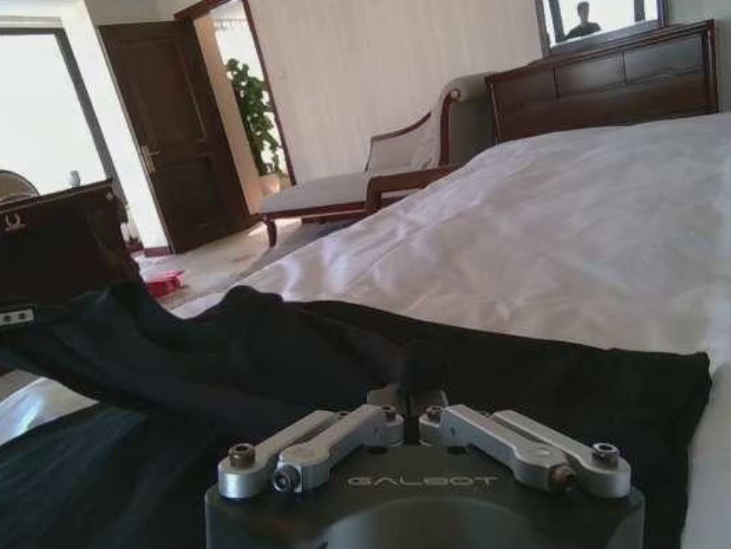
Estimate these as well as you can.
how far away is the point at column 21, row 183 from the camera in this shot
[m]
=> 4.200 meters
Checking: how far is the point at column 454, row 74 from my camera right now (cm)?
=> 371.3 centimeters
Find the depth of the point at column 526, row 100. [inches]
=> 120.4 inches
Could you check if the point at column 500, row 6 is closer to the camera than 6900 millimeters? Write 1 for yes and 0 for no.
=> 1
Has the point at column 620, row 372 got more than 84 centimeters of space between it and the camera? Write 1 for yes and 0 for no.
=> 0
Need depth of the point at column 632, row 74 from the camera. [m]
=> 2.716 meters
